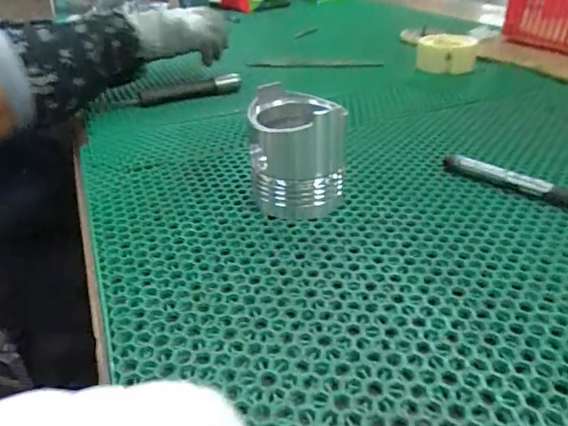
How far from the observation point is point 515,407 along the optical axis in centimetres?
23.9

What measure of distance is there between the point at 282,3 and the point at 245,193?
1173mm

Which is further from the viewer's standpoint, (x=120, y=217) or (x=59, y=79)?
(x=59, y=79)

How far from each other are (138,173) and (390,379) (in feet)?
1.091

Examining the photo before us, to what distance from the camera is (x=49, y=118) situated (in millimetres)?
548

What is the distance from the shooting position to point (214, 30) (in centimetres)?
61.8

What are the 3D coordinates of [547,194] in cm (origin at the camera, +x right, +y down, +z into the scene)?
(23.4, -1.7, 39.8)

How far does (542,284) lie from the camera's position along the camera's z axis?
0.317 meters

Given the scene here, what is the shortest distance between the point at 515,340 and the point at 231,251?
20.7 cm

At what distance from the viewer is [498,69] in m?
0.703

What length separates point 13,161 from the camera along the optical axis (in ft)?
1.947

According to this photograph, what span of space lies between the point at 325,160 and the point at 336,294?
114 mm

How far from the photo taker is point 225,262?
1.142ft

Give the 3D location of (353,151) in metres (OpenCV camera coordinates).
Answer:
(0.077, -0.068, 0.500)

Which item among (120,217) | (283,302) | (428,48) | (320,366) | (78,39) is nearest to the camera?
(320,366)

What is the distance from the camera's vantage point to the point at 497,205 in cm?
40.5

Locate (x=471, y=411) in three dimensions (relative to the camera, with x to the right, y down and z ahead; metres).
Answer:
(0.099, 0.105, 0.237)

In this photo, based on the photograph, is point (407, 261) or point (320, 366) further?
point (407, 261)

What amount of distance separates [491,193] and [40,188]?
0.572m

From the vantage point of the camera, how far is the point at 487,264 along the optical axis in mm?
336

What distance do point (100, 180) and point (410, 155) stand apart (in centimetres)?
33.2

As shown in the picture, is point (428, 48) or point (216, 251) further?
point (428, 48)

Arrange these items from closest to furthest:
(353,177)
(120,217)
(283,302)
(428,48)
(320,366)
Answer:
(320,366), (283,302), (120,217), (353,177), (428,48)
